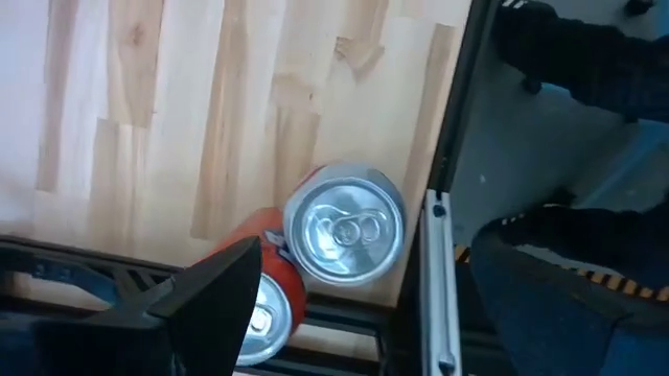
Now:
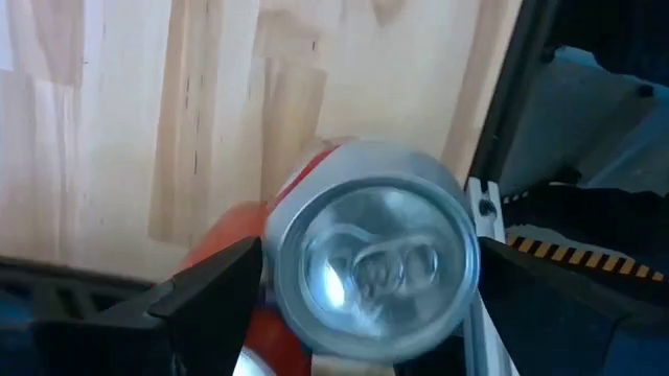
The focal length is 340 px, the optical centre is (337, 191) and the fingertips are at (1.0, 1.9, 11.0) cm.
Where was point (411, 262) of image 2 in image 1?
[365, 228]
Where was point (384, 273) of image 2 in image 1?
[349, 233]
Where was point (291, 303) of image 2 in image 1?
[297, 251]
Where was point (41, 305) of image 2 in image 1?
[119, 280]
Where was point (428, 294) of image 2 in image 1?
[375, 247]
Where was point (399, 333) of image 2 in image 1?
[360, 271]
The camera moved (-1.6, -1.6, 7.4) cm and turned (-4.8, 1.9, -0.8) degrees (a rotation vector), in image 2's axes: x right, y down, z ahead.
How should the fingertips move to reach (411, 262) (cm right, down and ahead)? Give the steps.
Match in image 1: (365, 228)
Lens distortion: small
Without the rotation = (365, 228) rotated by (4.8, -1.9, 0.8) degrees = (353, 200)
Shift in y = 200 - 262 = -62 px
Pixels from centre = 200 - 191 = 9 px
Depth = (focal length * move down - pixels from centre * move ahead) / shift = (340 * (-1.6) - 9 * 7.4) / (-62) = (-544 - 66.6) / (-62) = -610.6 / (-62) = 9.8 cm
Right of the camera = (x - centre x) * depth / focal length = (411 - 337) * 9.8 / 340 = 2.1 cm
Down from the camera = (y - centre y) * depth / focal length = (262 - 191) * 9.8 / 340 = 2.0 cm
From the fingertips = (right, down, depth) - fingertips = (2.1, 2.0, 9.8) - (1.0, 1.9, 11.0) = (1.1, 0.1, -1.2) cm
Between the fingers? yes
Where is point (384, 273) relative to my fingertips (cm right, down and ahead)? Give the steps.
Match in image 1: (349, 233)
Lens distortion: small
Without the rotation = (349, 233) rotated by (4.8, -1.9, 0.8) degrees = (337, 204)
Shift in y = 204 - 273 = -69 px
Pixels from centre = 204 - 191 = 13 px
Depth = (focal length * move down - pixels from centre * move ahead) / shift = (340 * (-1.6) - 13 * 7.4) / (-69) = (-544 - 96.2) / (-69) = -640.2 / (-69) = 9.3 cm
Right of the camera = (x - centre x) * depth / focal length = (384 - 337) * 9.3 / 340 = 1.3 cm
Down from the camera = (y - centre y) * depth / focal length = (273 - 191) * 9.3 / 340 = 2.2 cm
From the fingertips = (right, down, depth) - fingertips = (1.3, 2.2, 9.3) - (1.0, 1.9, 11.0) = (0.3, 0.3, -1.7) cm
Between the fingers? yes
